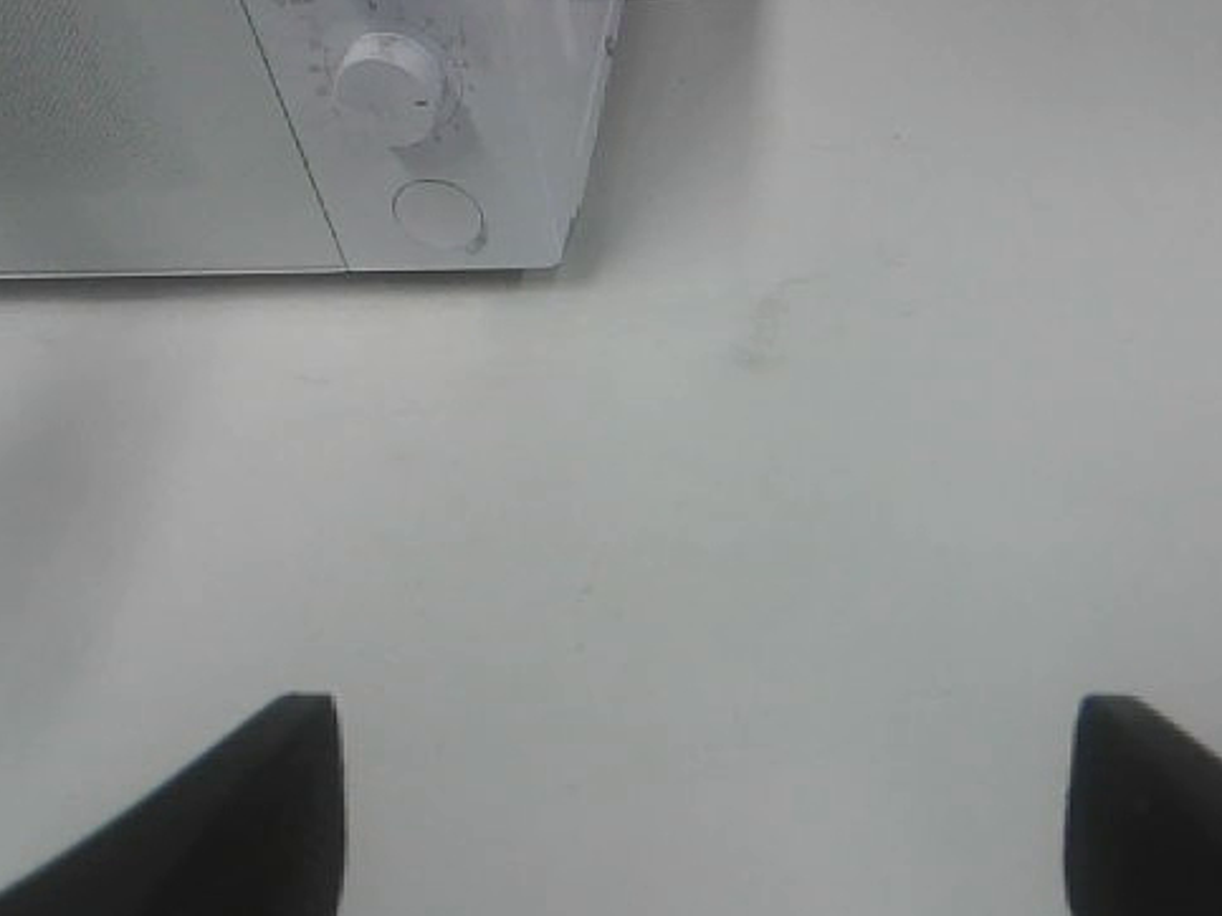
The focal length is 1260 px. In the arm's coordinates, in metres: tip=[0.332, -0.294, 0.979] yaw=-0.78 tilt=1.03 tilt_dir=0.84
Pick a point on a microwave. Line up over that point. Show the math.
Microwave: pixel (203, 125)
Going straight down, the gripper lands: below the image
Offset right in the image ≈ -0.203 m
Offset up in the image ≈ 0.353 m
Image right, in the arm's axes = (cos(yaw), sin(yaw)) = (cos(-0.78), sin(-0.78)) = (0.711, -0.703)
Image up, in the arm's axes = (-sin(yaw), cos(yaw)) = (0.703, 0.711)
Move = offset right × image right + offset up × image up = -0.203 × (0.711, -0.703) + 0.353 × (0.703, 0.711) = (0.104, 0.394) m
Target = tip + move = (0.332, -0.294) + (0.104, 0.394) = (0.436, 0.100) m
Length of the move = √(0.104² + 0.394²) = 0.407 m
Lined up to begin with (within 0.02 m)? 0.407 ≥ 0.02, so no
